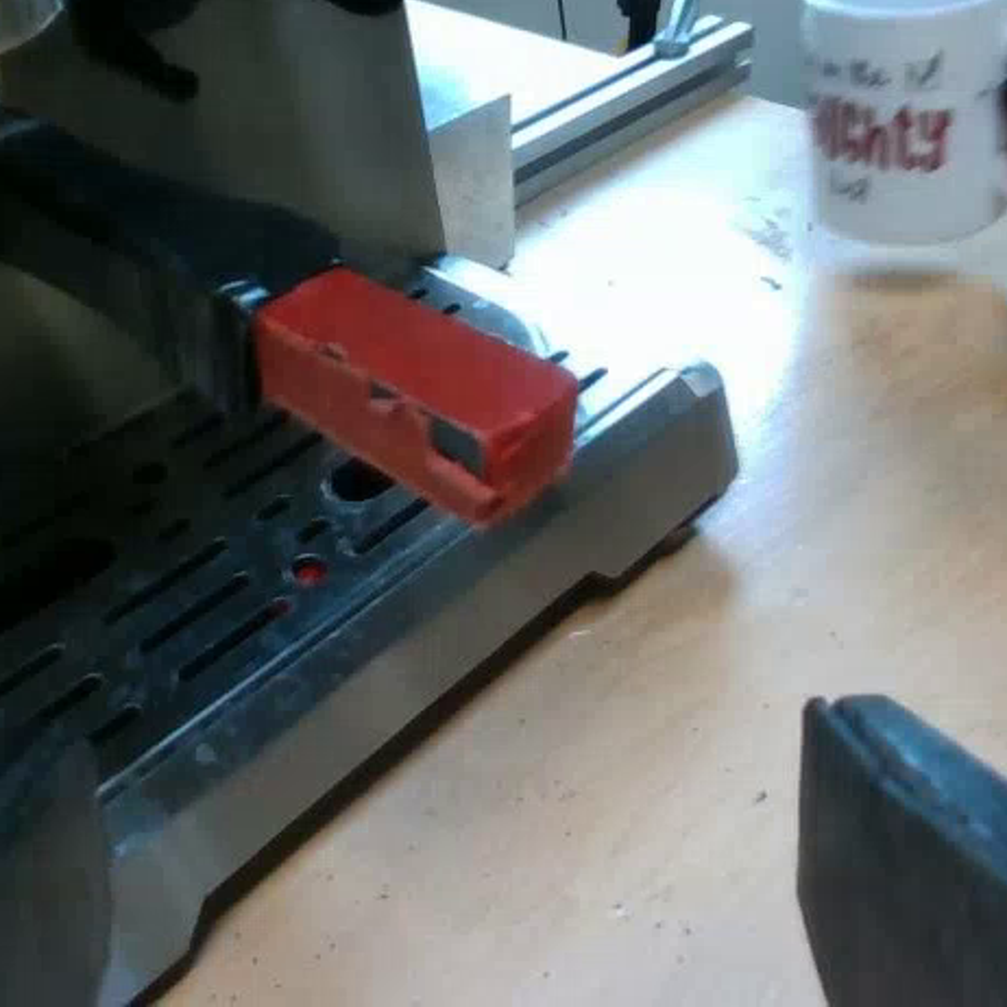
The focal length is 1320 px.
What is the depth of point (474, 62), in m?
0.775
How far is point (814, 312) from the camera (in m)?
0.548
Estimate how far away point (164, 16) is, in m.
0.328
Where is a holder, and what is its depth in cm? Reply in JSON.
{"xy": [116, 234], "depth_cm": 20.6}
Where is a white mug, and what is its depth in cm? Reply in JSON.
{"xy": [912, 103], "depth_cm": 49.6}
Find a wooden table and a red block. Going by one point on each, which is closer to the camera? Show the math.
Wooden table: pixel (835, 593), depth ≈ 41.8 cm
Red block: pixel (410, 386), depth ≈ 17.6 cm
Depths: 17.6 < 41.8
Closer: red block
